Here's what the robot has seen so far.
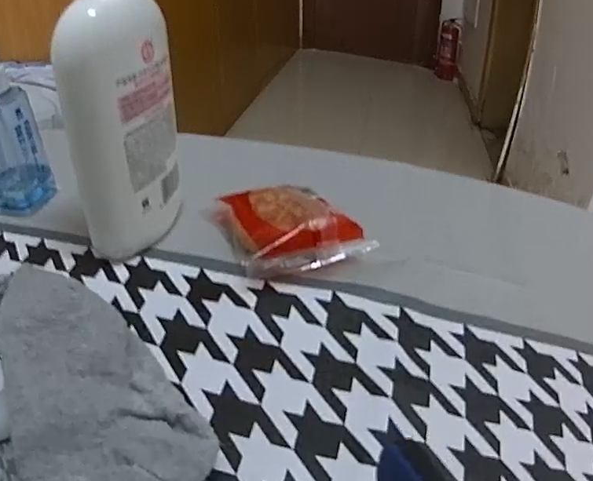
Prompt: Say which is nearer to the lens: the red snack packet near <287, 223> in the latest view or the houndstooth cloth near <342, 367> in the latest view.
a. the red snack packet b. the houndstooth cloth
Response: b

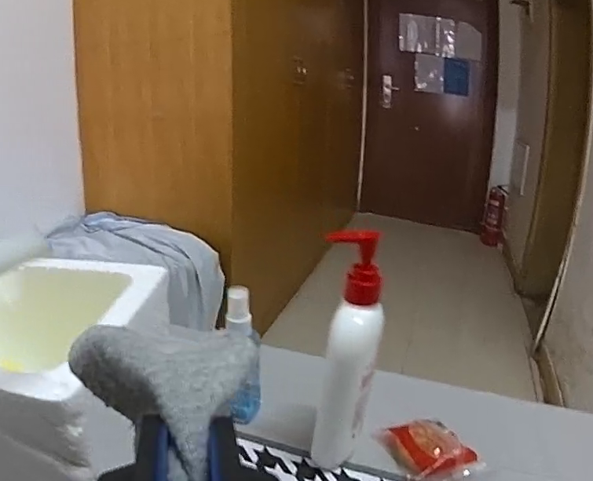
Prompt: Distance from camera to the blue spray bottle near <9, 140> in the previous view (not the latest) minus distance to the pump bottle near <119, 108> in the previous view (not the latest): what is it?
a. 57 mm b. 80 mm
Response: a

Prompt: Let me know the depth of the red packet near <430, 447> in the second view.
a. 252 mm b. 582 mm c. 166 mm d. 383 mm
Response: d

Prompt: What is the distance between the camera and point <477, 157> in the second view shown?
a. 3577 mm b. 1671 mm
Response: a

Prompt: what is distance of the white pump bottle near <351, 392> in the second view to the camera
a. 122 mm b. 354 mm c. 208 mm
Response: b

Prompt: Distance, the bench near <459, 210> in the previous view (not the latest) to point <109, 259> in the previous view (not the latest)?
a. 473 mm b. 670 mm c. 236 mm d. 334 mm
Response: c

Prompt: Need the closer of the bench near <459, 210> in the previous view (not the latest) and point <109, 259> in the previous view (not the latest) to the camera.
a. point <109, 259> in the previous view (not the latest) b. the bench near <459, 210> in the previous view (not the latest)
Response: a

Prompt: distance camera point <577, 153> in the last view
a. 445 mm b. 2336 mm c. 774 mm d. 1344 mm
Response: b

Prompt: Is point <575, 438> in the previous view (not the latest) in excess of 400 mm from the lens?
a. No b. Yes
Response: a

